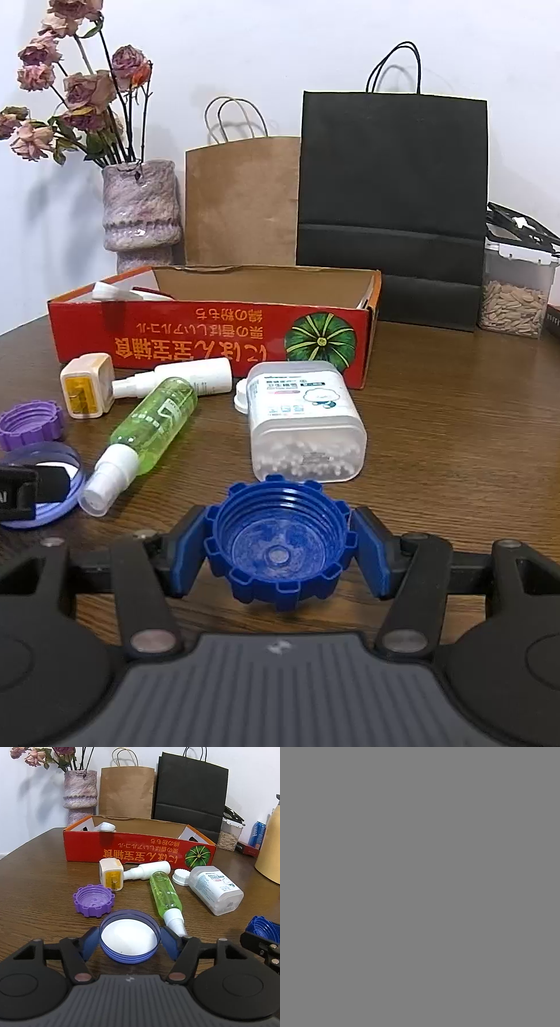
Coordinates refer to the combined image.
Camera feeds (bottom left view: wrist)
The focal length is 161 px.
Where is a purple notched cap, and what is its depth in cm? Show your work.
Pixel: (94, 900)
Opposite edges: (73, 900), (114, 900)
Apparent size = 114 - 73 = 41 px
Actual size: about 5.2 cm
Depth = focal length * actual size / apparent size = 161 * 5.2 / 41 = 20.4 cm
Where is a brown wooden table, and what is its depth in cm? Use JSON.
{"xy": [24, 880], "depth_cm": 25.8}
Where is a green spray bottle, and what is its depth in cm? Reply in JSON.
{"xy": [166, 895], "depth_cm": 20.4}
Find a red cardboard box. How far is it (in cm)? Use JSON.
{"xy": [138, 848], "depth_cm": 30.8}
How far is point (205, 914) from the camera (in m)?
0.223
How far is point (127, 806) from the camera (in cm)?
52.2
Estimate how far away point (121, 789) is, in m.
0.499
